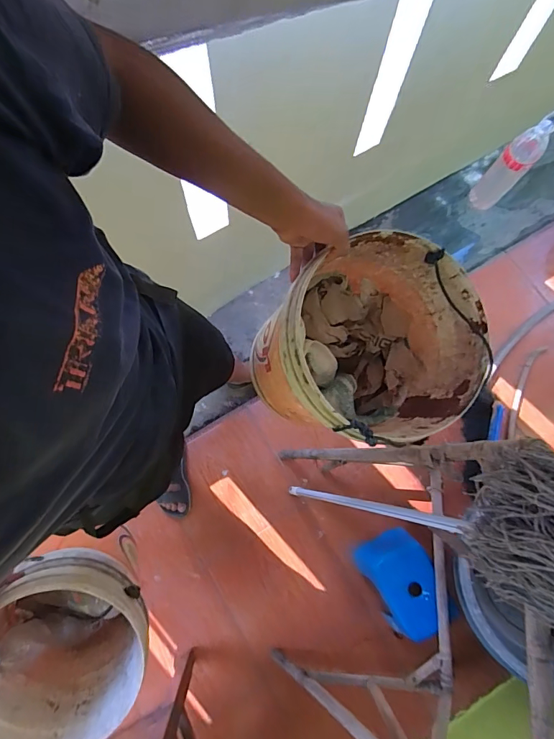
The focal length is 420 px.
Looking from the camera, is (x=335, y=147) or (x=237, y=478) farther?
(x=237, y=478)

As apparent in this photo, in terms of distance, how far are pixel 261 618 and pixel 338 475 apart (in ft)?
1.690

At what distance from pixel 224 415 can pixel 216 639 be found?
0.718m

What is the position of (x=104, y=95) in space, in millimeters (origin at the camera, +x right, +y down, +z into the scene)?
(-126, -199, 298)

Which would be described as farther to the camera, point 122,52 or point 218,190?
point 218,190

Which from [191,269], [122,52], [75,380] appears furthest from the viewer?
[191,269]

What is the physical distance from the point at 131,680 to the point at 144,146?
2.856 feet

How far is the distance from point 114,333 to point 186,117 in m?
0.282

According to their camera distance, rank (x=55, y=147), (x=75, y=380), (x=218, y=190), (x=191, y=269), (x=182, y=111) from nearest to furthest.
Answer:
1. (x=55, y=147)
2. (x=75, y=380)
3. (x=182, y=111)
4. (x=218, y=190)
5. (x=191, y=269)

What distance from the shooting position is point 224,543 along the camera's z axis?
136.8 cm

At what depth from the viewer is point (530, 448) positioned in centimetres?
57.8

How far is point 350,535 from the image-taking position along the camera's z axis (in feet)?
4.500

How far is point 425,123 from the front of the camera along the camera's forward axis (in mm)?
1391

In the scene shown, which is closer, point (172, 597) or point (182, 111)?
point (182, 111)

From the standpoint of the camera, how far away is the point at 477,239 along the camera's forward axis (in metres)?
1.716

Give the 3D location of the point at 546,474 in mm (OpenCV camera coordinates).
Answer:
(332, 132, 541)

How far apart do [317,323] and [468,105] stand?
111.4cm

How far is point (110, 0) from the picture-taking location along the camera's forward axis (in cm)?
37.8

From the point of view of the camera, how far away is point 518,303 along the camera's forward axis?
163.3cm

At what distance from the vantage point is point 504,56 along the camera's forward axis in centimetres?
125.0

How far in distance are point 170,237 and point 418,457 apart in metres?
0.830

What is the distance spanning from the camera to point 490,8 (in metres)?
1.061

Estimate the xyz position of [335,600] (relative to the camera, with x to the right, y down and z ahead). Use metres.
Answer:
(0.180, 0.737, 1.330)
